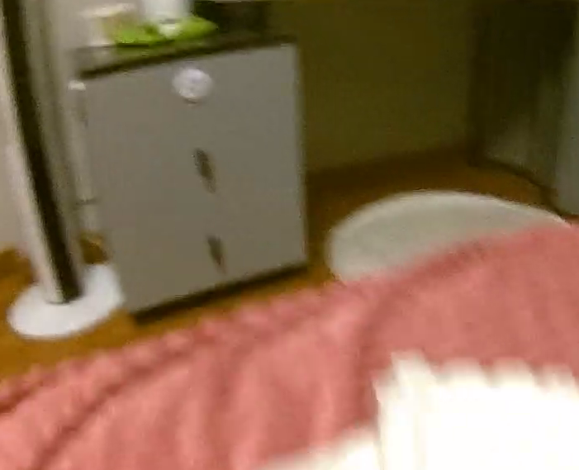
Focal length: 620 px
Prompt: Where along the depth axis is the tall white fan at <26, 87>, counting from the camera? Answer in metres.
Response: 1.10 m.

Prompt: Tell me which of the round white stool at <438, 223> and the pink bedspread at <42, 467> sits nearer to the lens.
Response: The pink bedspread.

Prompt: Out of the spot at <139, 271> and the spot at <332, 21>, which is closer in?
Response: The spot at <139, 271>.

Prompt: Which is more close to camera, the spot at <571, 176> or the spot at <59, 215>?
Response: The spot at <59, 215>.

